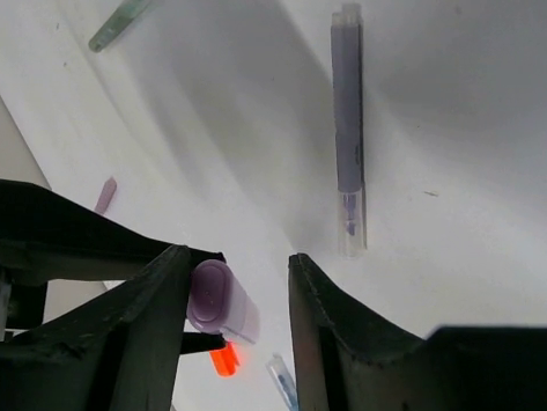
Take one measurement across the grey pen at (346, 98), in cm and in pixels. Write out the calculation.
Real size ≈ 12.1 cm
Endpoints: (345, 5), (350, 256)
Size in the image = √((350 - 345)² + (256 - 5)²) = 251 px
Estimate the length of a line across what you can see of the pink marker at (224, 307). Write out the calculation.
Real size ≈ 2.0 cm
Endpoints: (221, 332), (229, 269)
Size in the image = √((229 - 221)² + (332 - 269)²) = 64 px
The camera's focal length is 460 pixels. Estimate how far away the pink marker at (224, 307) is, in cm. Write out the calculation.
Depth = focal length · real size / size in the image = 460 · 2.0 / 64 = 14.4 cm
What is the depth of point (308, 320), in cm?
8.9
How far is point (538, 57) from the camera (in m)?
0.144
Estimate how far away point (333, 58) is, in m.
0.193
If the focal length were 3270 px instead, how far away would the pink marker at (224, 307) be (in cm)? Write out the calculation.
Depth = focal length · real size / size in the image = 3270 · 2.0 / 64 = 102.2 cm
